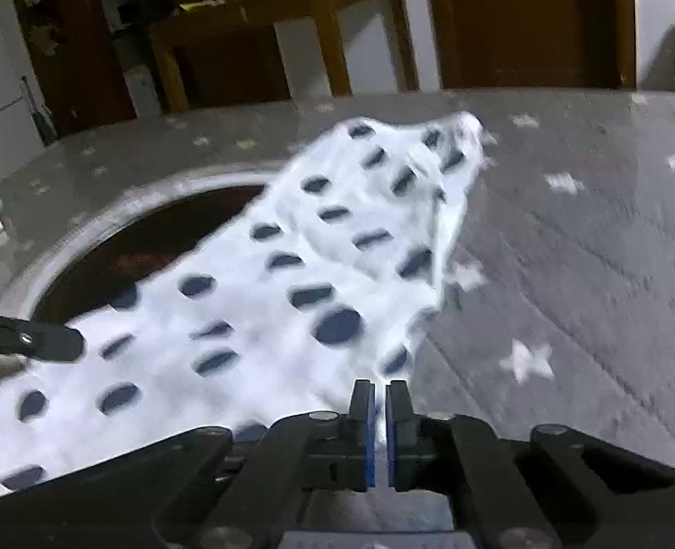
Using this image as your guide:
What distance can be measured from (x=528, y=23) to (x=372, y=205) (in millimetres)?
2116

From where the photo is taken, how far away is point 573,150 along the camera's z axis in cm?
35.5

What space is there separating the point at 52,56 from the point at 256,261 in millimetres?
3914

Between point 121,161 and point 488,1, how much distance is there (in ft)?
6.537

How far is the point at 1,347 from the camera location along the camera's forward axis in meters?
0.206

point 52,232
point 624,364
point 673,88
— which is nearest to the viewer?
point 624,364

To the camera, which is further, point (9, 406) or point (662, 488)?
point (9, 406)

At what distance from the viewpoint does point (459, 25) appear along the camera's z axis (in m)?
2.037

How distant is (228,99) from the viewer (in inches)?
105.49

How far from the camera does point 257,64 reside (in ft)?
8.020

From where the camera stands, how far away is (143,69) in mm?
3485

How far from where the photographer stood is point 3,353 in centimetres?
20.9

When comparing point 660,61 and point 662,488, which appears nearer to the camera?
point 662,488

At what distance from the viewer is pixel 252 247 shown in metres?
0.318

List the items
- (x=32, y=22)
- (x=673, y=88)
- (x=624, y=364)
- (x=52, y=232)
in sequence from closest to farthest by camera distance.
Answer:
(x=624, y=364), (x=52, y=232), (x=673, y=88), (x=32, y=22)

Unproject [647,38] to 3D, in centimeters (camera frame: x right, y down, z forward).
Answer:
(121.4, -94.3, 159.2)

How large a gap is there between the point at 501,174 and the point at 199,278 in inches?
8.56

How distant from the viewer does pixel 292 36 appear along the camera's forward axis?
2277mm

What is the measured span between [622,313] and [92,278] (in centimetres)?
35.4

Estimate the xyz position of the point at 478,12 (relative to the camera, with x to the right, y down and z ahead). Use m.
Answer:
(0.618, -1.183, 2.019)

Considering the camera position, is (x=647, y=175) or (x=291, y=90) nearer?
(x=647, y=175)

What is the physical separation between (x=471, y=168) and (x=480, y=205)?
25 mm

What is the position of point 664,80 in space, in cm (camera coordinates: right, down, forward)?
(131.8, -79.5, 165.4)
